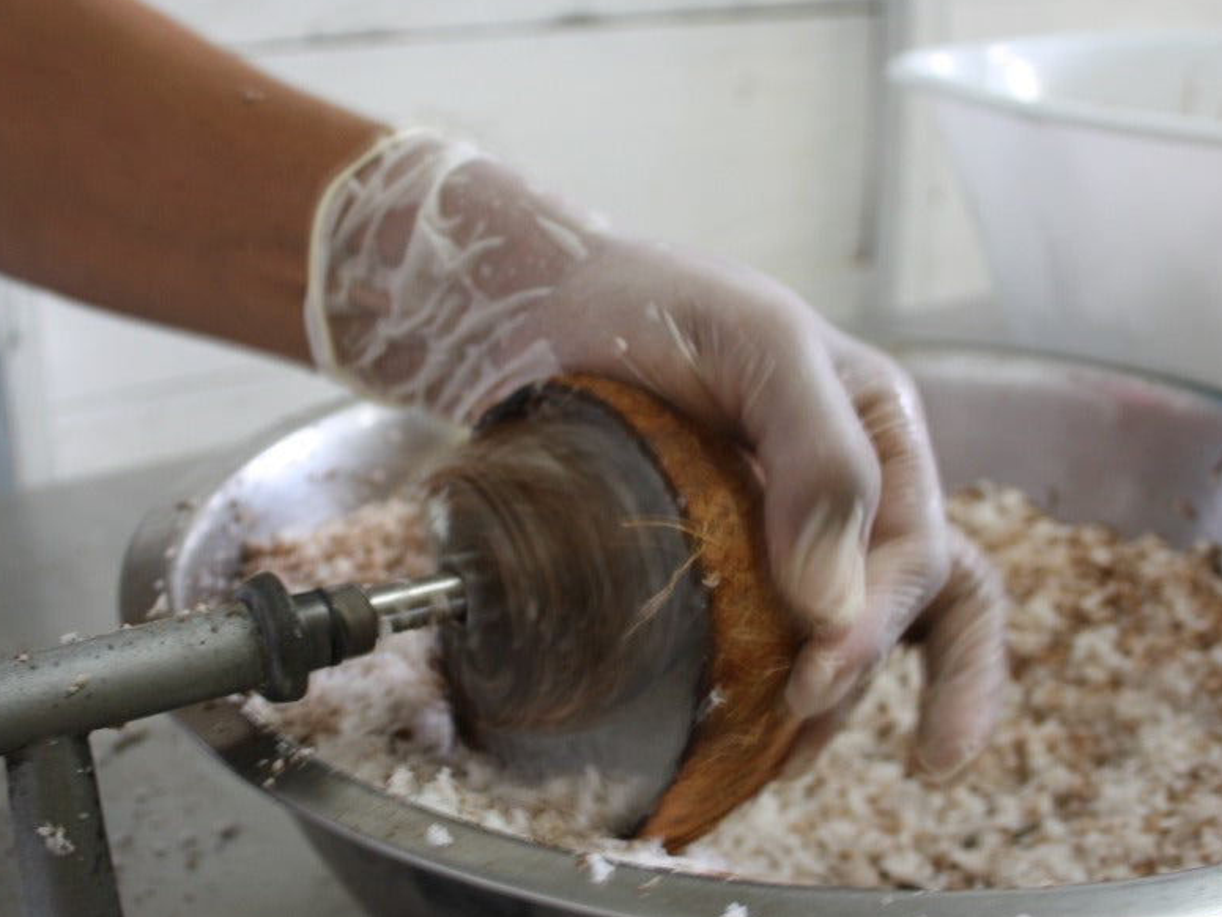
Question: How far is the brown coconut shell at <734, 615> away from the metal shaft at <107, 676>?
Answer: 15.0 cm

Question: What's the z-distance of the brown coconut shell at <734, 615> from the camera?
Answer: 43.6 cm

